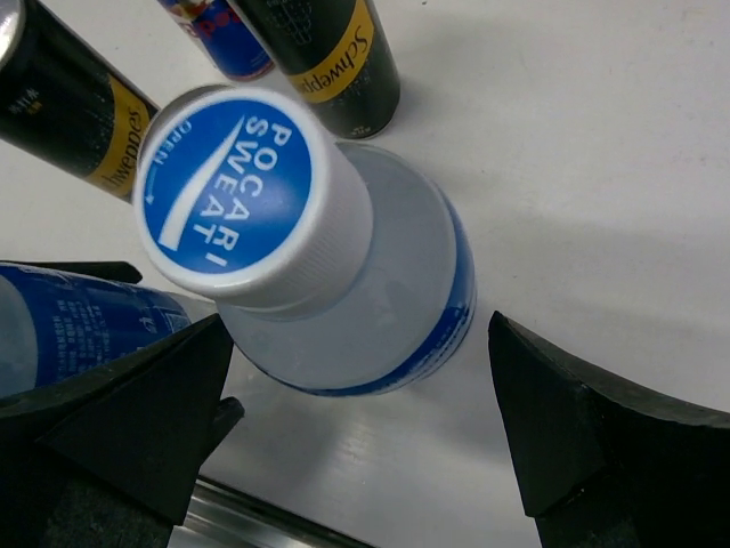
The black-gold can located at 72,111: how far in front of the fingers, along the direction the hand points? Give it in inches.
3.5 in.

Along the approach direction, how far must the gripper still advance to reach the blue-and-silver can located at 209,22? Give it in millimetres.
192 mm.

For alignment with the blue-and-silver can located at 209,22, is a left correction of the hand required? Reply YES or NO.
YES.

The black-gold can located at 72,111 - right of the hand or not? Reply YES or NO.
NO.

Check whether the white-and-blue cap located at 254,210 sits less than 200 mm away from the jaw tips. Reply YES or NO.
YES.

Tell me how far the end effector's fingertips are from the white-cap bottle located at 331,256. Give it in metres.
0.090 m.

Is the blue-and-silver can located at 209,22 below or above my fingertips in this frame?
Above.

